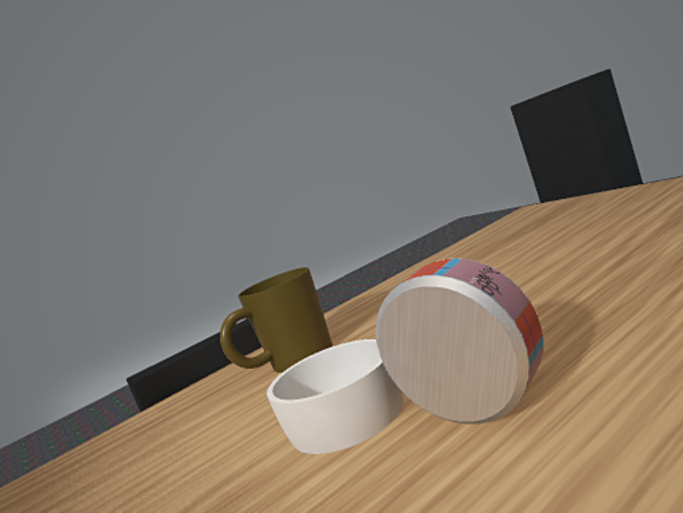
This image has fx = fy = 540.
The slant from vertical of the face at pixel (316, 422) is 4°.
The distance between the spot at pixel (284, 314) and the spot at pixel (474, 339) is 23.6 cm.
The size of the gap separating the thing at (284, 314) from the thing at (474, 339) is 16.3 cm.
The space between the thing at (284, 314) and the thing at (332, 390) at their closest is 9.2 cm.
